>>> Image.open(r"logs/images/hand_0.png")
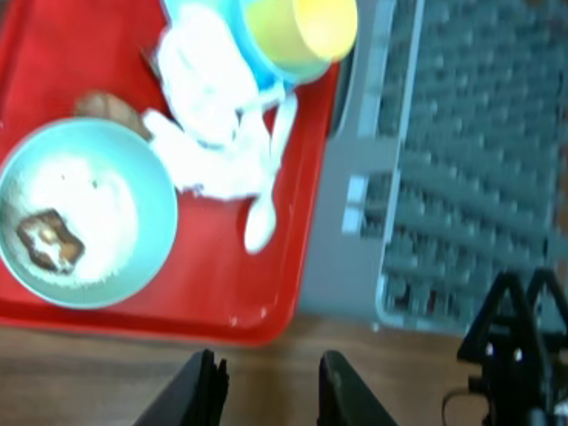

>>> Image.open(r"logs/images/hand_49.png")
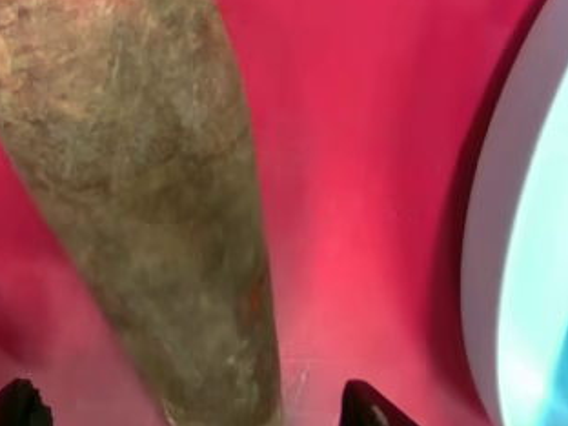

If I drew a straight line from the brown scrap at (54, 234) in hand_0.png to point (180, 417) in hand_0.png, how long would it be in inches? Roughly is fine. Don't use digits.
Eleven inches

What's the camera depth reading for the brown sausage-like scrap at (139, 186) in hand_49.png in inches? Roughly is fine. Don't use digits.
Three inches

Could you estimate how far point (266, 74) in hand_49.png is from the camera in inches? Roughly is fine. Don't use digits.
Four inches

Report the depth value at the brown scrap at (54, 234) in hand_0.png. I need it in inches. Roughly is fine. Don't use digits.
Twelve inches

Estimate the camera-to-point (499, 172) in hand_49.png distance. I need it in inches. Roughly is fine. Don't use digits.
Five inches

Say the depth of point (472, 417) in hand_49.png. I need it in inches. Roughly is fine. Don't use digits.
Six inches

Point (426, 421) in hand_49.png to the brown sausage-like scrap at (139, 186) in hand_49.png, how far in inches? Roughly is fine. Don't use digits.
Four inches

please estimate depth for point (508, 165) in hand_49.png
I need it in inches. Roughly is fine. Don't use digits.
Four inches

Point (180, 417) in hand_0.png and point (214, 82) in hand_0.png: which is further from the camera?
Point (214, 82) in hand_0.png

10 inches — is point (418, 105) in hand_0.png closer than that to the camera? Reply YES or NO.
NO

